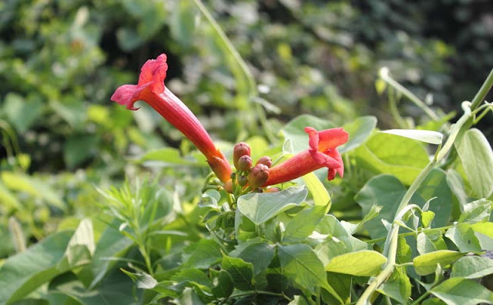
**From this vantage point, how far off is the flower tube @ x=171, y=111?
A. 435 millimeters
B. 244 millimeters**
A.

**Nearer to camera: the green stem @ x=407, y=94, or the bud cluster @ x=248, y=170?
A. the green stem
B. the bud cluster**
B.

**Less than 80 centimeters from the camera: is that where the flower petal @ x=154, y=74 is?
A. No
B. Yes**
B.

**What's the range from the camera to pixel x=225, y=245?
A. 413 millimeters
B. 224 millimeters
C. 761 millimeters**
A.

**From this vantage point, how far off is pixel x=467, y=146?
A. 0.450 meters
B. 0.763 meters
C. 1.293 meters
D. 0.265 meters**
A.

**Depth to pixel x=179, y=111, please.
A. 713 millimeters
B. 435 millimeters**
B.

